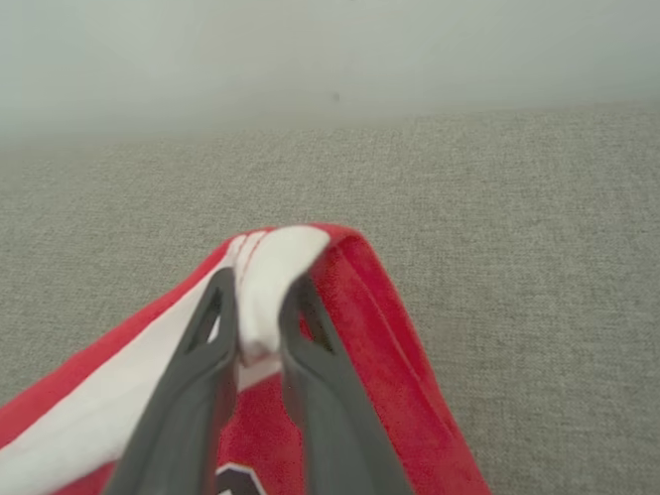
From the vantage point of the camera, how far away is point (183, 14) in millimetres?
360

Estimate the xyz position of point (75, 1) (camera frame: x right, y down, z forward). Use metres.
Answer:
(-0.202, -0.197, 0.360)

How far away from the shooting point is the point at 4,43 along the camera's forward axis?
398mm

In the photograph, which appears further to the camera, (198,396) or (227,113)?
(227,113)

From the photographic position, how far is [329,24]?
1.169 ft

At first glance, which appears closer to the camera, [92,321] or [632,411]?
[632,411]

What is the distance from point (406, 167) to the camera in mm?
222

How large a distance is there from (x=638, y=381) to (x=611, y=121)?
0.126m

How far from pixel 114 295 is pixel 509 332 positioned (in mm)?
149

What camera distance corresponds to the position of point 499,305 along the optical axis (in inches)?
6.59

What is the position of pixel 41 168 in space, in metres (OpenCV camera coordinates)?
(-0.178, -0.049, 0.281)

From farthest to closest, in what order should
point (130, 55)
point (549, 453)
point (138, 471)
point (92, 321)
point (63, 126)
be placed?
point (63, 126)
point (130, 55)
point (92, 321)
point (549, 453)
point (138, 471)

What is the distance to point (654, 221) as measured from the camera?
0.594 feet

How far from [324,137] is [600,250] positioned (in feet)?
0.435

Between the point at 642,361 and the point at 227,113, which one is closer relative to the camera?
the point at 642,361

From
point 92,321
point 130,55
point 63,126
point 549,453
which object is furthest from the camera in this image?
point 63,126

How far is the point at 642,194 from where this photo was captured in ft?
0.624

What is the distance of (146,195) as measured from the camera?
0.238 m

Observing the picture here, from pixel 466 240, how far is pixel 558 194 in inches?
1.64

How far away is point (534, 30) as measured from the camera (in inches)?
13.57

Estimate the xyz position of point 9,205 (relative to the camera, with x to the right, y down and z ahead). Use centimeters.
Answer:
(-17.9, -2.3, 25.3)

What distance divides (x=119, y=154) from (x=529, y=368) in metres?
0.238

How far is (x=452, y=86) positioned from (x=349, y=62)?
0.081 meters
